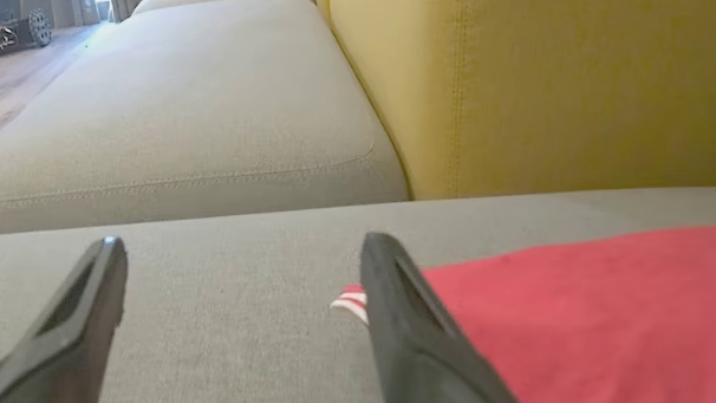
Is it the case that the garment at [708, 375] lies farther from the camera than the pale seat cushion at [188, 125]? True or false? false
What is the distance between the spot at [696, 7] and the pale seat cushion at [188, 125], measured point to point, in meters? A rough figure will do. approx 0.51 m
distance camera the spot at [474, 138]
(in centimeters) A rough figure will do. Looks like 60 cm.
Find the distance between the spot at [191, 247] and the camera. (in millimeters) The spot at [191, 247] sits about 409 mm away.
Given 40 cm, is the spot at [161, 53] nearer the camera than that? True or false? false
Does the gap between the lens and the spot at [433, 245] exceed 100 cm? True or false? false
